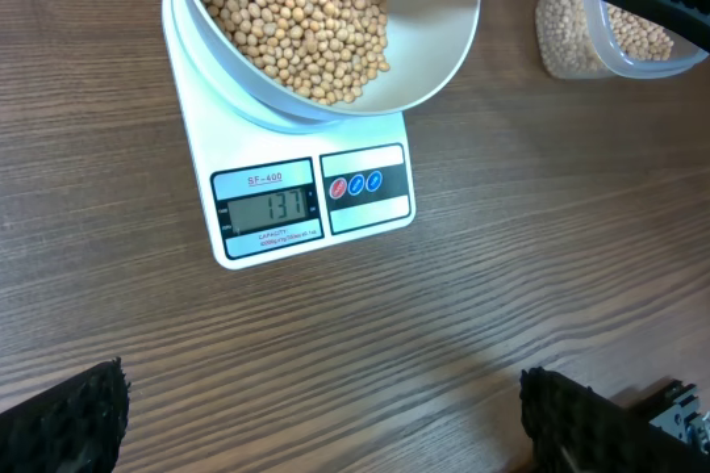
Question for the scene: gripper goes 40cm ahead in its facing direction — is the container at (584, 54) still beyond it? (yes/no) No
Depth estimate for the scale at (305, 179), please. Approximately 28.2cm
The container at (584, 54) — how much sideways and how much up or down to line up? 21.2cm right / 5.4cm up
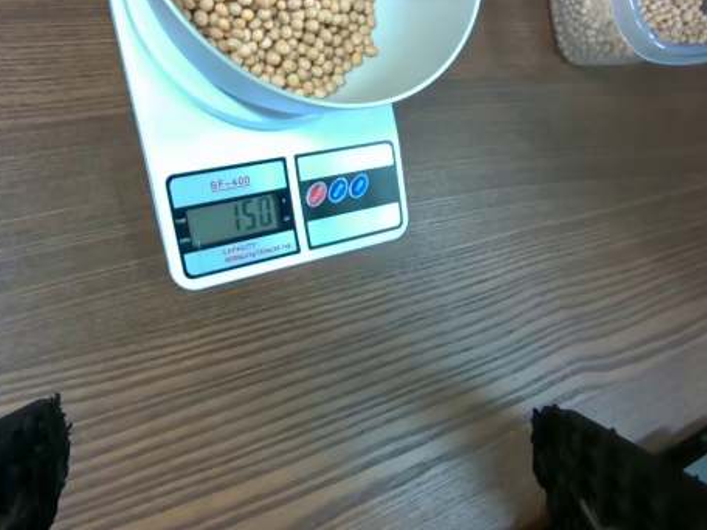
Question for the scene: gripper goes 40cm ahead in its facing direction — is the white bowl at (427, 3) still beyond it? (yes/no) No
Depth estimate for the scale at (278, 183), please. Approximately 28.2cm
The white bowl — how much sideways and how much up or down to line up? 6.0cm right / 7.4cm up
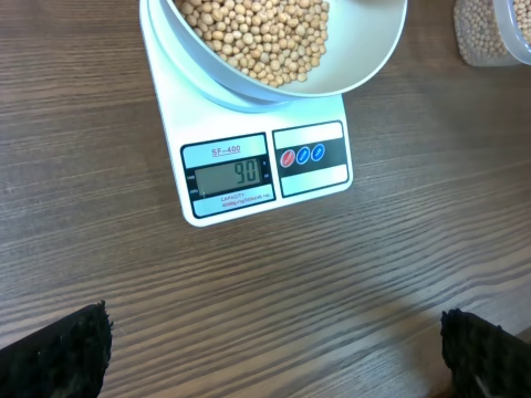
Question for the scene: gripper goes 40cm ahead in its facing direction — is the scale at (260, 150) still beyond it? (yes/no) No
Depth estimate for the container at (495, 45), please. Approximately 35.5cm
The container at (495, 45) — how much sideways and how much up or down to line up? 20.9cm right / 5.4cm up
